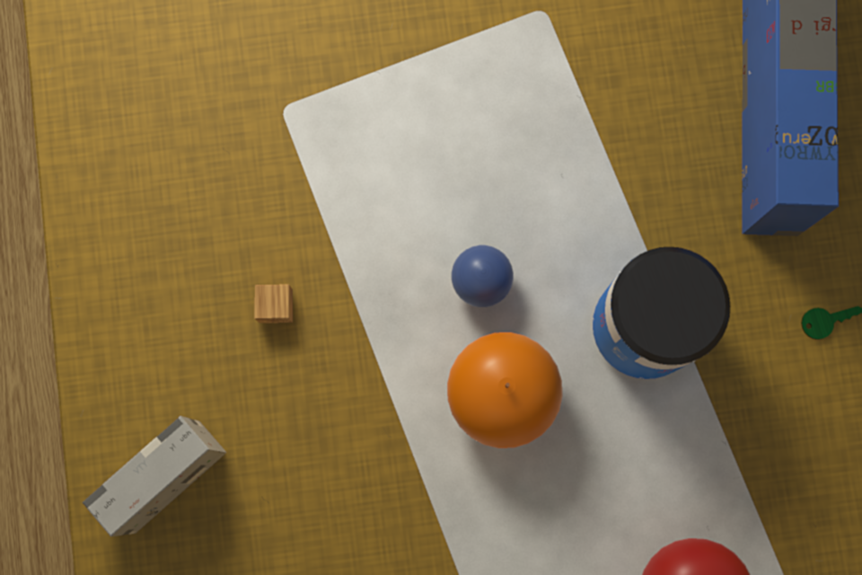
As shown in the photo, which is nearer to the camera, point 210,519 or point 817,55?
point 817,55

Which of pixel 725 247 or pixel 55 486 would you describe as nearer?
pixel 725 247

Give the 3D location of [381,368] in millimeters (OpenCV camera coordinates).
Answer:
(-35, 56, 918)

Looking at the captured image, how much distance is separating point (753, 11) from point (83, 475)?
1.849 ft

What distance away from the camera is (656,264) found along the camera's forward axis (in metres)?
0.82

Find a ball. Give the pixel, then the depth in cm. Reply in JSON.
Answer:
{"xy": [482, 276], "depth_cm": 88.5}

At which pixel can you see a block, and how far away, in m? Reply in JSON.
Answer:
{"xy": [273, 304], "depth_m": 0.903}

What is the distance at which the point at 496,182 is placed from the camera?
3.077ft

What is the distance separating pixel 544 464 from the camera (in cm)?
90.7

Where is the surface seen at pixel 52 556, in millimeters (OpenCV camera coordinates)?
(-444, 316, 1551)

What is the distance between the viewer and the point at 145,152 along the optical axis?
94.4cm

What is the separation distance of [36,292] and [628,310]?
989 mm

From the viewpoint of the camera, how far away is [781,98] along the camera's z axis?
84.3 cm

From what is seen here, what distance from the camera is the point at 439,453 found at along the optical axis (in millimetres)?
909

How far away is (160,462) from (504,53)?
1.233ft

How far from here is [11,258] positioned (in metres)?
1.60

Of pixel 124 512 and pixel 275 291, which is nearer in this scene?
pixel 124 512

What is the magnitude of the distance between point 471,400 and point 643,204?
0.654ft

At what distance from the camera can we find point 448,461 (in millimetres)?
908
